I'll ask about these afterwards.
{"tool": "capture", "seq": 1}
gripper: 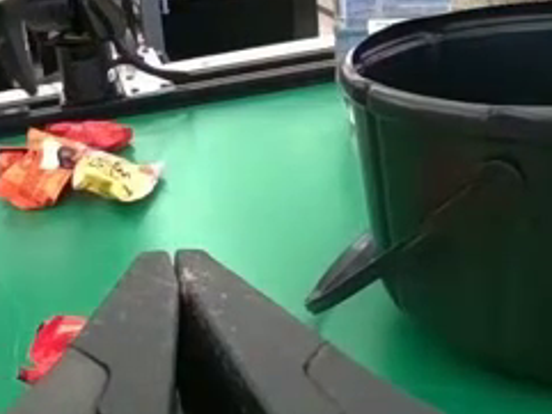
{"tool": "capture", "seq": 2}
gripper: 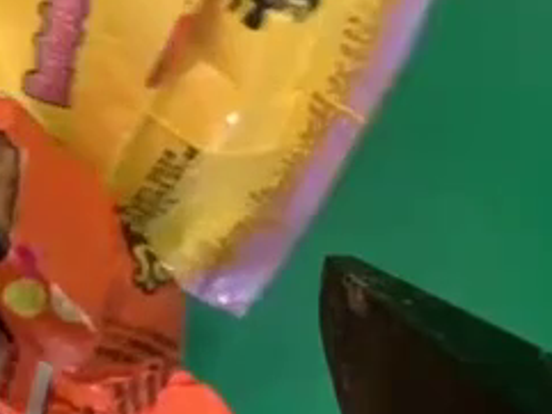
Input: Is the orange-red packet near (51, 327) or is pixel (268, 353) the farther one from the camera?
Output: Pixel (268, 353).
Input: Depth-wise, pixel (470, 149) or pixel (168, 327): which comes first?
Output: Pixel (168, 327).
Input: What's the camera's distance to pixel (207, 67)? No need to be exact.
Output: Roughly 0.10 m.
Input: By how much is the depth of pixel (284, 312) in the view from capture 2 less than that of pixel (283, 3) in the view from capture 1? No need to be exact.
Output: 2.48 m.
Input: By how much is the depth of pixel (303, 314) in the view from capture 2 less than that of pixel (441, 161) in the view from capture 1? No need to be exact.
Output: 0.17 m.
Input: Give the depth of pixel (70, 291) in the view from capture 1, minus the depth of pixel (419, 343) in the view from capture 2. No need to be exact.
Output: 0.35 m.
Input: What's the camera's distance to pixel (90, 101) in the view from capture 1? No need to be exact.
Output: Roughly 0.73 m.
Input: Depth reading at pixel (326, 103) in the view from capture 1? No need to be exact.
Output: Roughly 0.72 m.
